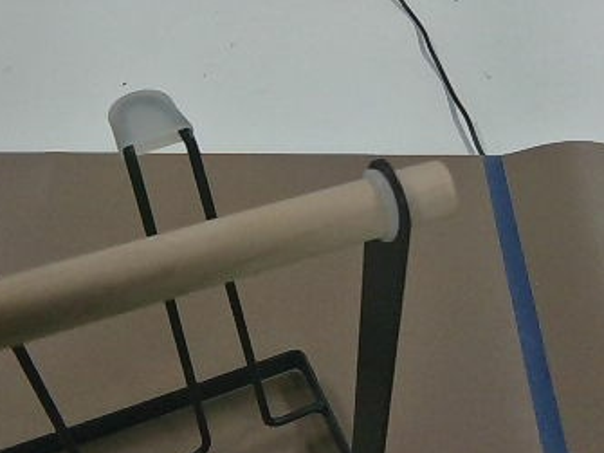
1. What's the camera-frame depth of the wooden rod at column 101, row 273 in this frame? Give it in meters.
0.174 m or so.
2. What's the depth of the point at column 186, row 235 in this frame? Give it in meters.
0.179 m or so.
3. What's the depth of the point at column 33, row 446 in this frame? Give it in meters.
0.333 m or so.
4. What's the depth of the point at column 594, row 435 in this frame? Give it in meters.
0.343 m or so.
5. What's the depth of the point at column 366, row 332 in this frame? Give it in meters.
0.236 m or so.
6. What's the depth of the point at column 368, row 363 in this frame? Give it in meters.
0.245 m or so.
